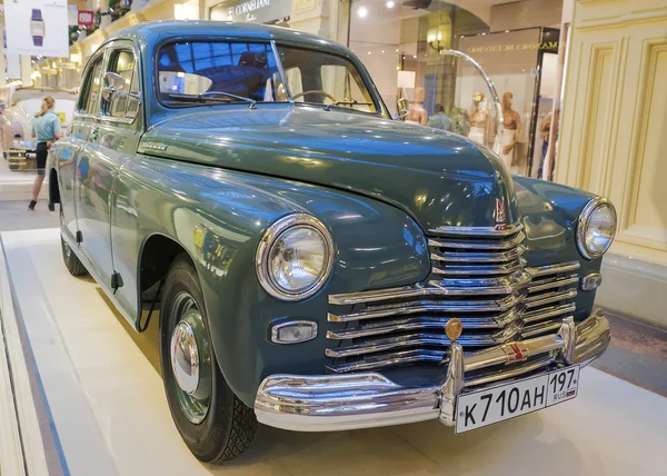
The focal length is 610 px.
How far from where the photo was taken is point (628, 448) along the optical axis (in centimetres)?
232

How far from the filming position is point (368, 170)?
1.99 m

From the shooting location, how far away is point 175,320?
221 cm

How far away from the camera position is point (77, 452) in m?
2.09

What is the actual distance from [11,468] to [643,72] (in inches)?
171

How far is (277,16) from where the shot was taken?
846cm

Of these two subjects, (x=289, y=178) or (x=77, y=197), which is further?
(x=77, y=197)

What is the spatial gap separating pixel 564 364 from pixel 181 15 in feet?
37.6

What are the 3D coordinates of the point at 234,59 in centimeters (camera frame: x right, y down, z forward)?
(-48, -86, 292)

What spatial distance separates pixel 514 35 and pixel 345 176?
4.92 m

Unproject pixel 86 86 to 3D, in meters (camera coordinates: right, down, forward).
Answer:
(-1.68, -1.03, 4.13)

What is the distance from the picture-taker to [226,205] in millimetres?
1795

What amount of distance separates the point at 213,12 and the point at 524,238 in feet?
32.9

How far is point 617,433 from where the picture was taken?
2.43m

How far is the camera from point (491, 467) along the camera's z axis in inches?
83.3

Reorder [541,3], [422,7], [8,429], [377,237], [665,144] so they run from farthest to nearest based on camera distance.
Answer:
[422,7] → [541,3] → [665,144] → [8,429] → [377,237]

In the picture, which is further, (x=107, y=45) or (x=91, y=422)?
(x=107, y=45)

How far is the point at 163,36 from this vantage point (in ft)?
9.51

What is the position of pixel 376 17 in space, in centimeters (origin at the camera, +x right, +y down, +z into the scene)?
(52, -270, 744)

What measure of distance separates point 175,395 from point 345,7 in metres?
6.16

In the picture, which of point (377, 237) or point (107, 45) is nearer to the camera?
point (377, 237)

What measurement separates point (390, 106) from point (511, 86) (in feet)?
5.29

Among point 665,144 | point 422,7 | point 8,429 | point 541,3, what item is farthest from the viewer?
point 422,7
